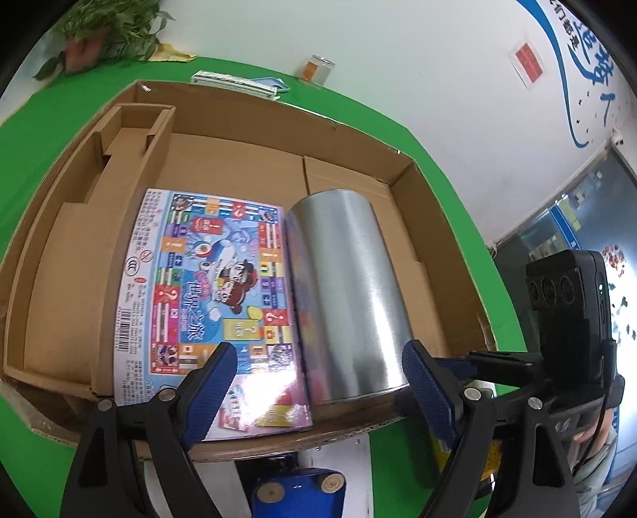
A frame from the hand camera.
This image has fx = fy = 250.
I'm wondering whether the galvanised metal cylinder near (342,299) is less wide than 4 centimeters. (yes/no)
no
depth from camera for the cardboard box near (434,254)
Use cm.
31.8 centimeters
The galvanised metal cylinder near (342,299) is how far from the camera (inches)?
6.6 inches
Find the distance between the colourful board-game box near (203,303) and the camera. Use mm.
152 millimeters
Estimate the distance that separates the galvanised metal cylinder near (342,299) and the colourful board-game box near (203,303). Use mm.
94 millimeters
